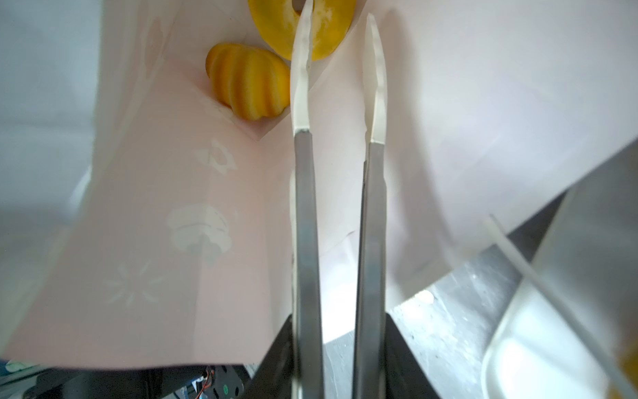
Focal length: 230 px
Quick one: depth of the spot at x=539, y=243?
12.8 centimeters.

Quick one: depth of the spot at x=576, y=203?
11.5 centimeters.

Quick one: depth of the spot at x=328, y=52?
17.1 centimeters.

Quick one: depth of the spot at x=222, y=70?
21.0 centimeters.

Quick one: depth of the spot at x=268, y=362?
6.9 centimeters.

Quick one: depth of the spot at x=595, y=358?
11.1 centimeters.

